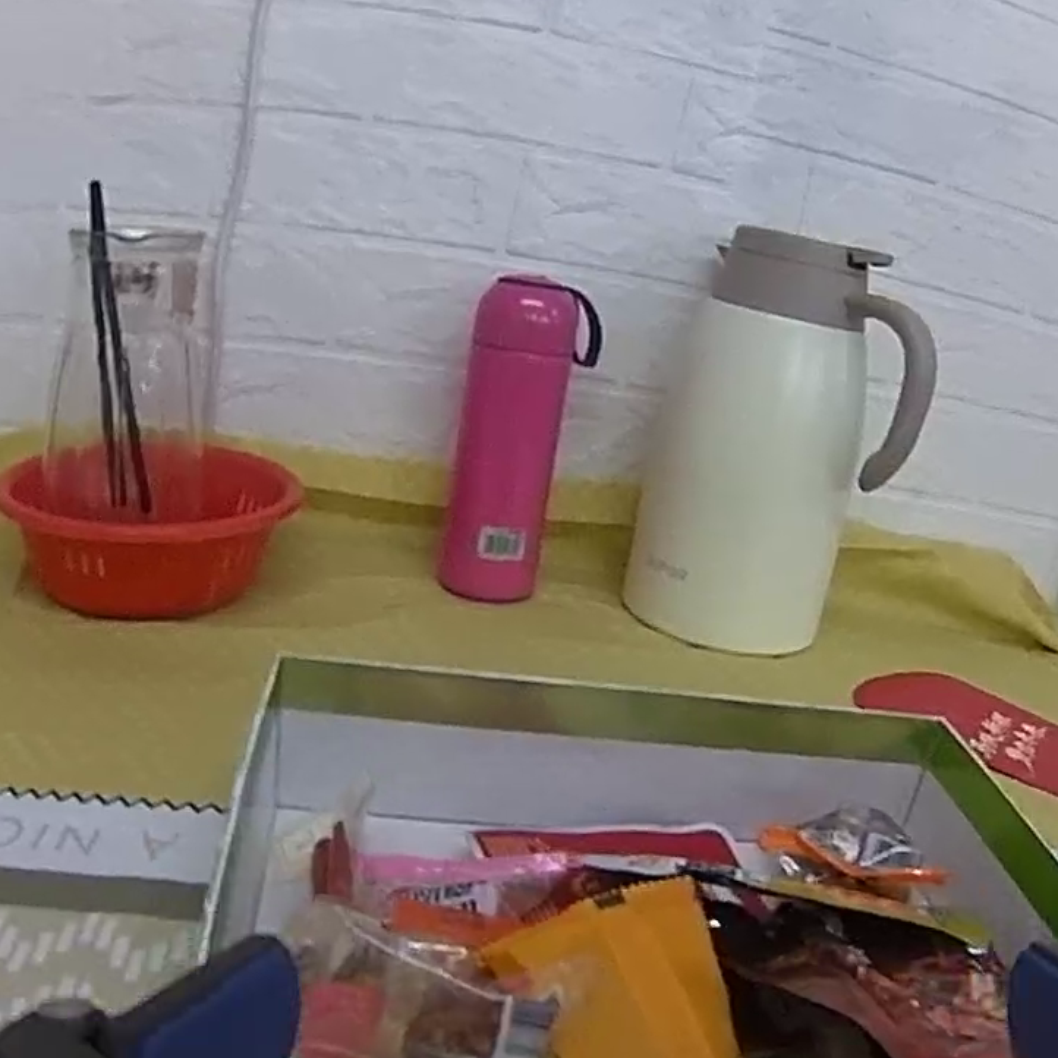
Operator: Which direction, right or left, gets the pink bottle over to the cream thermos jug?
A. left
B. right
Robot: B
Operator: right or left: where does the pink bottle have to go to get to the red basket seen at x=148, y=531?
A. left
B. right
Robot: A
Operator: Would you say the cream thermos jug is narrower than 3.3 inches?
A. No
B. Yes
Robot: A
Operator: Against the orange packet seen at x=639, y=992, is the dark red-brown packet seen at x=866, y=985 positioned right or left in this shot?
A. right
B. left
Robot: A
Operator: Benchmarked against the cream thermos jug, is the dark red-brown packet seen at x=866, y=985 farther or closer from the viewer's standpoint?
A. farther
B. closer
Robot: B
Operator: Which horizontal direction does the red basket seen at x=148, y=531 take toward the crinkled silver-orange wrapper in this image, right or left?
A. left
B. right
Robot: B
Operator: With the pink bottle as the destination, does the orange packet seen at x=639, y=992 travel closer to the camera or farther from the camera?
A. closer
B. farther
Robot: B
